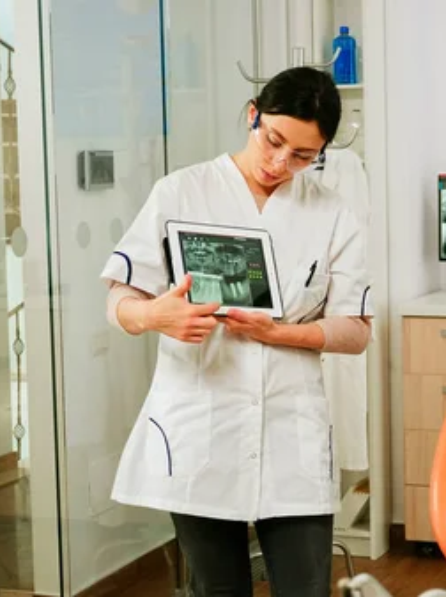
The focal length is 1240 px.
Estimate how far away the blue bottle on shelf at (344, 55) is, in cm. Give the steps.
Endpoints: (344, 25), (344, 85)
Real size ≈ 18.3 cm
Apparent size = 85 - 25 = 60 px
Distance from the camera = focal length * real size / apparent size = 1240 * 18.3 / 60 = 378.2 cm
